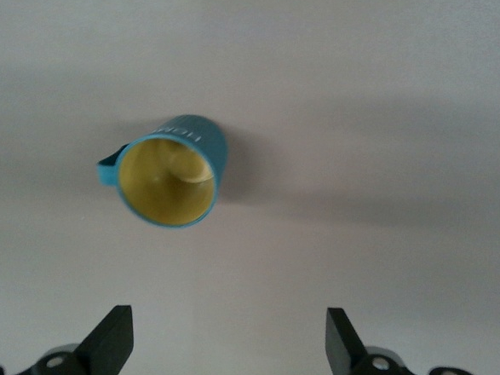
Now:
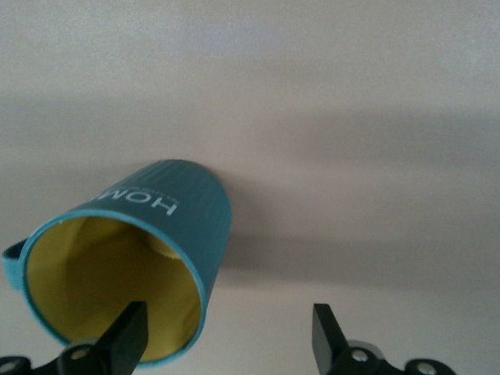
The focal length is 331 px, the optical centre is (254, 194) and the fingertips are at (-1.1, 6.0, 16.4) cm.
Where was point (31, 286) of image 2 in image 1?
[121, 182]
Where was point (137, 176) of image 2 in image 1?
[173, 122]
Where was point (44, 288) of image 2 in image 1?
[126, 184]
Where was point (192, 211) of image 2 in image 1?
[208, 141]
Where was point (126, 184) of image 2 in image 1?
[169, 125]
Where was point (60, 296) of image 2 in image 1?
[138, 189]
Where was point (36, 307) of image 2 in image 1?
[124, 195]
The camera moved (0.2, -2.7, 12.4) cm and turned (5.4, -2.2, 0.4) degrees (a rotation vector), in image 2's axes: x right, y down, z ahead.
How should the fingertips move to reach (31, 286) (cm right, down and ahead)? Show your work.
Same point in image 1: (121, 182)
Lens distortion: small
Corrected for the turn = (121, 182) rotated by (-5.4, 2.2, -0.4) degrees = (135, 214)
Parallax in x = 135 − 31 = 104 px
Pixels from centre = 135 − 254 = -119 px
Depth = (focal length × move right − pixels from centre × move ahead) ÷ parallax = (331 × 0.2 − (-119) × 12.4) ÷ 104 = (66.2 − (-1475.6)) ÷ 104 = 1541.8 ÷ 104 = 14.8 cm
Right of the camera ≈ -10.1 cm
Down from the camera ≈ 4.2 cm
From the fingertips = (right, down, depth) − fingertips = (-10.1, 4.2, 14.8) − (-1.1, 6.0, 16.4) = (-9.0, -1.8, -1.6) cm
If I closed now, would that point be between the fingertips? no
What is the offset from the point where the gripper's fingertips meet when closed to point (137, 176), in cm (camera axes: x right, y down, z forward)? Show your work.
Same point in image 1: (173, 122)
Lens distortion: small
Corrected for the turn = (173, 122) rotated by (-5.4, 2.2, -0.4) degrees = (187, 155)
Parallax in x = 187 − 137 = 50 px
Pixels from centre = 187 − 254 = -67 px
Depth = (focal length × move right − pixels from centre × move ahead) ÷ parallax = (331 × 0.2 − (-67) × 12.4) ÷ 50 = (66.2 − (-830.8)) ÷ 50 = 897 ÷ 50 = 17.9 cm
Right of the camera = (x − centre x) × depth ÷ focal length = (137 − 254) × 17.9 ÷ 331 = -6.3 cm
Down from the camera = (y − centre y) × depth ÷ focal length = (176 − 194) × 17.9 ÷ 331 = -1.0 cm
From the fingertips = (right, down, depth) − fingertips = (-6.3, -1.0, 17.9) − (-1.1, 6.0, 16.4) = (-5.2, -7.0, 1.5) cm
If I closed now, would that point be between the fingertips? no
